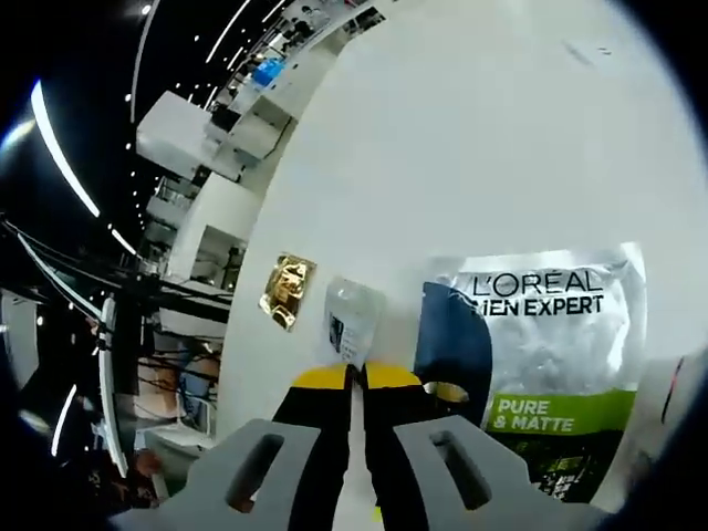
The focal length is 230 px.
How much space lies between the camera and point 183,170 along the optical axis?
3277mm

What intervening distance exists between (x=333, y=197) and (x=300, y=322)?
11.6 centimetres

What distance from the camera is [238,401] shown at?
21.7cm

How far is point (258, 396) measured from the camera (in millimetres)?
193

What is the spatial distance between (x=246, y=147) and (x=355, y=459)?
3.790m

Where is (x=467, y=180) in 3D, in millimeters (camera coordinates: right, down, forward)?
(67, -49, 125)

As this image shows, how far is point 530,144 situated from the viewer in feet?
0.324

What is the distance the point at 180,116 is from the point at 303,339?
4749mm

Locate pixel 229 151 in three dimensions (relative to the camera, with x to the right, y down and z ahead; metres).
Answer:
(-2.130, -1.863, 3.215)

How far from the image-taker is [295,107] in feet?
7.332

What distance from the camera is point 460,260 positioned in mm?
114

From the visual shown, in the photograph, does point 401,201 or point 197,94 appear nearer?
point 401,201

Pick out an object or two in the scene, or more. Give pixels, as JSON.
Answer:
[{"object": "small clear sachet", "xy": [352, 315]}]

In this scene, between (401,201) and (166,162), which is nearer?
(401,201)

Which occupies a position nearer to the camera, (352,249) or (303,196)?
(352,249)

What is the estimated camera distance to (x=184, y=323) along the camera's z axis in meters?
1.220

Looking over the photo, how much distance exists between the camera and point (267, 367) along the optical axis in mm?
197

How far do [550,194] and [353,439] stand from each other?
0.180 meters
